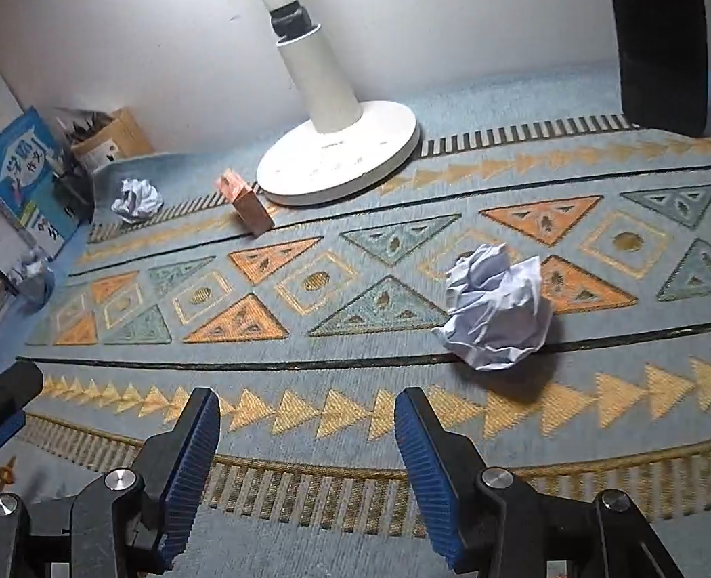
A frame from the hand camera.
Input: Tell which is farther away: pixel <84, 251> or pixel <25, 402>.
Output: pixel <84, 251>
Input: Checking: how far is pixel <97, 88> from my camera right now?
Output: 431 mm
Input: Which of pixel <522, 312> and pixel <569, 22> is the camera farther from?
Output: pixel <569, 22>
Input: dist pixel <522, 312> to pixel <393, 228>?
Output: 134 mm
Input: Give me the range from the camera to pixel <393, 228>.
Output: 277 mm
Input: distance camera pixel <257, 82>
Output: 418 mm
Input: how far is it pixel <25, 402> to pixel <257, 82>
Output: 401 mm
